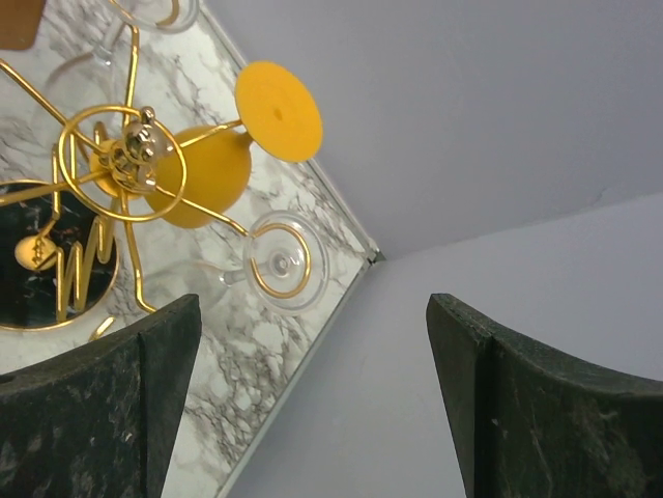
1. Depth to the spot at (x=308, y=54), please.
0.633 meters
2. Depth check: which is nearer the camera, the spot at (x=451, y=105) or the spot at (x=556, y=370)?
the spot at (x=556, y=370)
3. the depth at the spot at (x=515, y=121)?
0.553 meters
